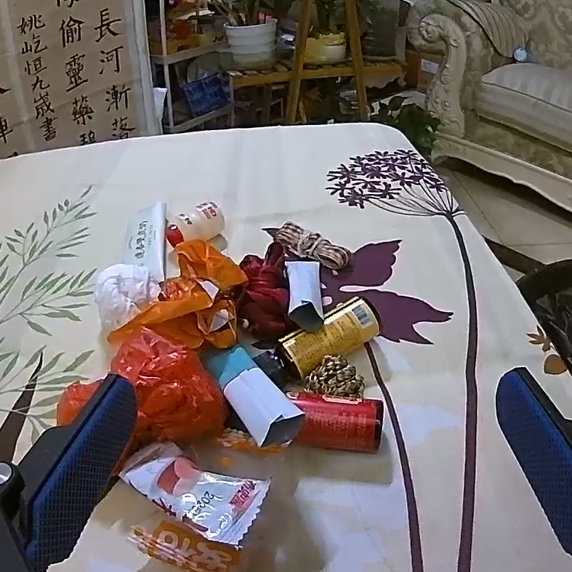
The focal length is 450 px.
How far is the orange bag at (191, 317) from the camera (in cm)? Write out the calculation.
Real size: about 4.1 cm
Opposite edges: (162, 295), (228, 346)
Size in pixels = sqrt((228 - 162)^2 + (346 - 295)^2) = 83 px
Depth = focal length * real size / size in pixels = 450 * 4.1 / 83 = 22.2 cm
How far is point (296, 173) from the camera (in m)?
0.405
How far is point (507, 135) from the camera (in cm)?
148.7
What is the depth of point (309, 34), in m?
1.230
